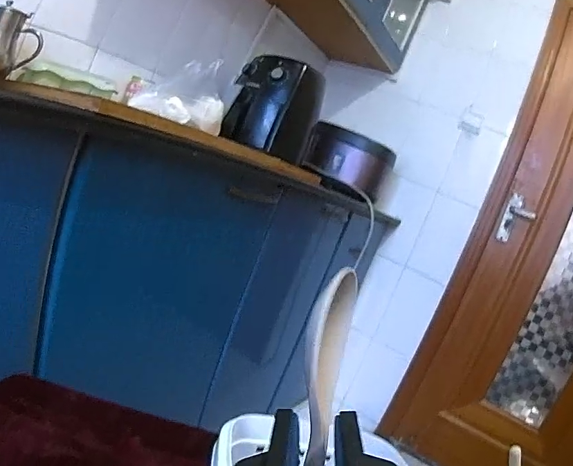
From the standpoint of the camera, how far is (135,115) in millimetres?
475

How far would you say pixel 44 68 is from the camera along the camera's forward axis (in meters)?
0.730

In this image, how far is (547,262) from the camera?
126.9cm

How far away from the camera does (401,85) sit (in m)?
1.559

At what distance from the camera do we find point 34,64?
0.731 metres

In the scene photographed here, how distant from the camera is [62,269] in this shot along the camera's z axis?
491 mm

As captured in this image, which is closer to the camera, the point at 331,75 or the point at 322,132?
the point at 322,132

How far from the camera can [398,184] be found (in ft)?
5.064

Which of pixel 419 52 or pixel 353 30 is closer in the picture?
pixel 353 30

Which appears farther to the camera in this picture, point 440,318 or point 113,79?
point 440,318

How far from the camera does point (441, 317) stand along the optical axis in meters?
1.424

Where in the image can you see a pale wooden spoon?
(333, 323)

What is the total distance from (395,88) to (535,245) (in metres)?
0.786

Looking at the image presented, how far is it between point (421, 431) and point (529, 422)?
1.384ft

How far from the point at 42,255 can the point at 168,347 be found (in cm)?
34.1

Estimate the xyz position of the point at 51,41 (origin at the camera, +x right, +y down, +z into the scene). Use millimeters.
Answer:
(-522, -449, 786)

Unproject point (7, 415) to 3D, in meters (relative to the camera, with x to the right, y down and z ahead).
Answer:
(-0.226, 0.130, 0.263)

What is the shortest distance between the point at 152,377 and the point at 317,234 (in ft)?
1.774
